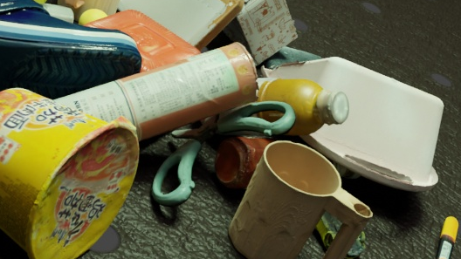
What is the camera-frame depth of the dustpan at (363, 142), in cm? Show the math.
Opposite edges: (266, 78), (436, 147)
True size parallel to the image plane ≈ 23.8 cm
Size in the image = √((436 − 266)² + (147 − 78)²) = 183 px
Focal length ≈ 800 px
Depth = focal length × true size ÷ size in the image = 800 × 23.8 ÷ 183 = 104.0 cm
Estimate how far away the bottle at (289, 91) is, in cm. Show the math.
Opposite edges: (211, 118), (340, 124)
True size parallel to the image plane ≈ 14.9 cm
Size in the image = √((340 − 211)² + (124 − 118)²) = 129 px
Depth = focal length × true size ÷ size in the image = 800 × 14.9 ÷ 129 = 92.4 cm
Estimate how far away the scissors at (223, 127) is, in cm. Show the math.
Opposite edges: (150, 196), (286, 102)
True size parallel to the image plane ≈ 17.4 cm
Size in the image = √((286 − 150)² + (196 − 102)²) = 165 px
Depth = focal length × true size ÷ size in the image = 800 × 17.4 ÷ 165 = 84.4 cm
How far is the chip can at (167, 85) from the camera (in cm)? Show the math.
Opposite edges: (58, 105), (243, 47)
True size parallel to the image plane ≈ 20.1 cm
Size in the image = √((243 − 58)² + (105 − 47)²) = 194 px
Depth = focal length × true size ÷ size in the image = 800 × 20.1 ÷ 194 = 82.9 cm
